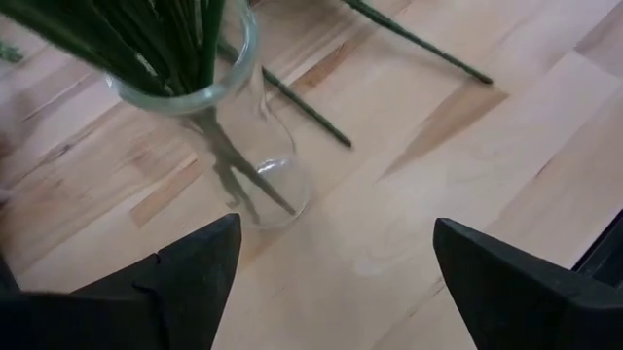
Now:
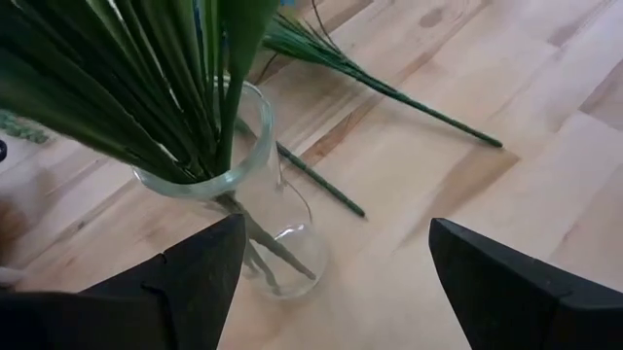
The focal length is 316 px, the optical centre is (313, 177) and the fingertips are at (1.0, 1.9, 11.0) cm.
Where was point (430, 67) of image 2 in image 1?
out of view
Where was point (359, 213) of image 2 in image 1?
[346, 142]
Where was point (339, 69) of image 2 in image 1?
out of view
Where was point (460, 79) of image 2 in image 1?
[460, 9]
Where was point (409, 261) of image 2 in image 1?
[392, 189]
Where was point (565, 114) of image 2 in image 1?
[559, 52]
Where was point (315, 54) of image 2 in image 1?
out of view
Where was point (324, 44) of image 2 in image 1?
out of view
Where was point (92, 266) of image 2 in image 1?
[81, 189]
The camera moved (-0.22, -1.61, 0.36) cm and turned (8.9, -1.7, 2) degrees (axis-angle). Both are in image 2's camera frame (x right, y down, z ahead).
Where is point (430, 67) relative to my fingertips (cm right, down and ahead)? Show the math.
Same point in image 1: out of view, so can't triangulate
Depth: about 28.8 cm
Right of the camera: about 10.8 cm
Down from the camera: about -10.1 cm
Offset = (right, down, depth) - fingertips = (10.8, -10.1, 28.8) - (1.0, 1.9, 11.0) = (9.8, -12.0, 17.8) cm
Between the fingers? no
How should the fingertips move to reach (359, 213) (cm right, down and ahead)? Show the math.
Same point in image 1: (346, 142)
Lens distortion: small
Corrected for the turn = (346, 142) rotated by (-8.9, 1.7, -2) degrees = (355, 190)
Parallax in y = 190 - 213 = -23 px
Pixels from centre = 190 - 177 = 13 px
Depth = (focal length * move down - pixels from centre * move ahead) / parallax = (316 * (-1.61) - 13 * 0.36) / (-23) = (-508.76 - 4.68) / (-23) = -513.44 / (-23) = 22.3 cm
Right of the camera = (x - centre x) * depth / focal length = (359 - 313) * 22.3 / 316 = 3.2 cm
Down from the camera = (y - centre y) * depth / focal length = (213 - 177) * 22.3 / 316 = 2.5 cm
Offset = (right, down, depth) - fingertips = (3.2, 2.5, 22.3) - (1.0, 1.9, 11.0) = (2.2, 0.6, 11.3) cm
Between the fingers? no
